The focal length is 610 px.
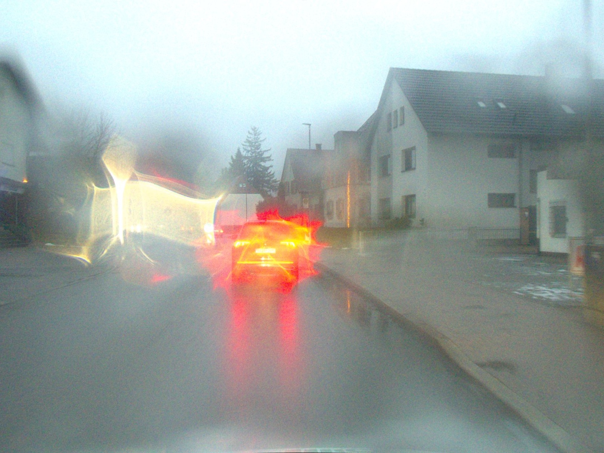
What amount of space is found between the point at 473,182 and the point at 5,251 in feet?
85.3

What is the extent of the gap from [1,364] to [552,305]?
857 cm

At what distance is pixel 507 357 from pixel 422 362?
1.02 metres

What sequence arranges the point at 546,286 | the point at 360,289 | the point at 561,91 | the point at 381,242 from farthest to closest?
the point at 561,91, the point at 381,242, the point at 360,289, the point at 546,286

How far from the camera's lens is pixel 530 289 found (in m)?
13.1

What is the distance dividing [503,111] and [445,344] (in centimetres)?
3256

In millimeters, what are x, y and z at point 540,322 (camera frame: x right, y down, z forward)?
(3428, 1321, 8793)

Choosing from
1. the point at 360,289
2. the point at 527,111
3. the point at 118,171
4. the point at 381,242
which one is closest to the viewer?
the point at 360,289

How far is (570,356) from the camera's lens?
680cm

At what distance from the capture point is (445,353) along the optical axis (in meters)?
7.34

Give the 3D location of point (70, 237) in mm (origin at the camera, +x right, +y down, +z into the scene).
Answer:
(-15376, 676, 40572)

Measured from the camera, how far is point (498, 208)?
119 feet

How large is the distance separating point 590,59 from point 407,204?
30.5m

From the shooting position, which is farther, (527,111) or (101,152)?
(101,152)

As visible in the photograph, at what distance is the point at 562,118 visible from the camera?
124ft

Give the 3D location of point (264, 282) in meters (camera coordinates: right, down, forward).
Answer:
(-0.94, 1.36, 15.37)

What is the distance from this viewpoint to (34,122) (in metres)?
43.0

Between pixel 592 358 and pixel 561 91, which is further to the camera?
pixel 561 91

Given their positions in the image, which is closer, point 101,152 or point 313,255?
point 313,255

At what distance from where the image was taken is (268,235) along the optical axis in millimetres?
15390

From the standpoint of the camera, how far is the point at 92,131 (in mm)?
53462

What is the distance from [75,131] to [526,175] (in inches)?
1402

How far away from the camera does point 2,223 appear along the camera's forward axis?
121ft
